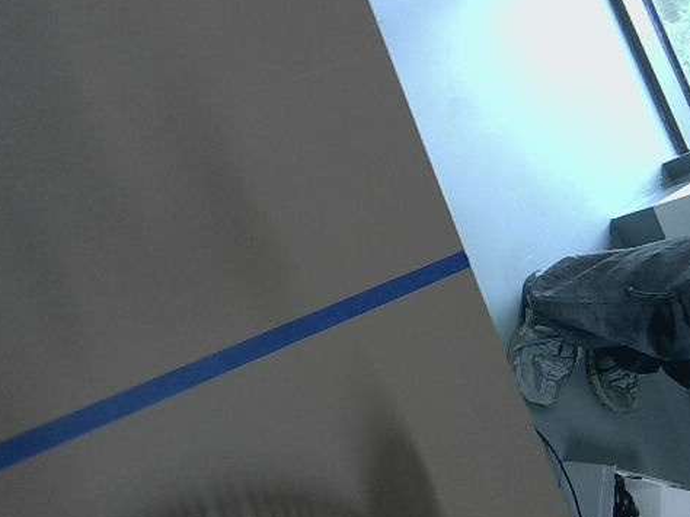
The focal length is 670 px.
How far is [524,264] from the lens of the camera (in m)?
1.49

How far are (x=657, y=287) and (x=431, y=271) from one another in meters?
0.93

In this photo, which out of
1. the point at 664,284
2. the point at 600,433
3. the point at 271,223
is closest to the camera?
the point at 271,223

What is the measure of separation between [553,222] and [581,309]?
300mm

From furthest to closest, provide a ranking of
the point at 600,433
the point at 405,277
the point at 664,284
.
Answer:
the point at 600,433 > the point at 664,284 > the point at 405,277

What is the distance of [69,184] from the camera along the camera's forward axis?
0.952ft

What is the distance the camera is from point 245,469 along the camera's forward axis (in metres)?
0.30

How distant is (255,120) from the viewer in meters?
0.33

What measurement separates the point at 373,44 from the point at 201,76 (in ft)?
0.33

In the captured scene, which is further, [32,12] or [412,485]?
[412,485]

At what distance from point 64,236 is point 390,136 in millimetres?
173

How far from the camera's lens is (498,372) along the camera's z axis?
0.36 meters

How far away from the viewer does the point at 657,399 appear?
61.14 inches

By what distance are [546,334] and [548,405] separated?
5.75 inches

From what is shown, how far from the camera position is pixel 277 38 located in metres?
0.34

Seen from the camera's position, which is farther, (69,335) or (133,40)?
(133,40)

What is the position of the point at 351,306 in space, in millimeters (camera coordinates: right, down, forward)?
(3, 24, 336)

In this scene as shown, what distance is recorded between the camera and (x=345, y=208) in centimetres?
34.4

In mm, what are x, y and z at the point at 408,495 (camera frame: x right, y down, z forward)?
(31, 115, 328)

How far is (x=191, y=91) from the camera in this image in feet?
1.05

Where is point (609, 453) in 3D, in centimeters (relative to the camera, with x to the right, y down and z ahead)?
(57.0, 42.1, 146.3)

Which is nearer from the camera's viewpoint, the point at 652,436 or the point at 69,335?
the point at 69,335
